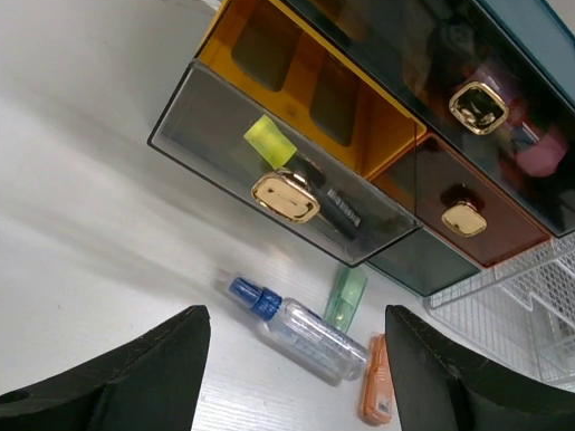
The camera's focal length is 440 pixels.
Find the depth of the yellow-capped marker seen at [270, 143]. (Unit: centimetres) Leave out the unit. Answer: 29.0
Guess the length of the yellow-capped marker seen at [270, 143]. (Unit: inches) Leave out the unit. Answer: 1.3
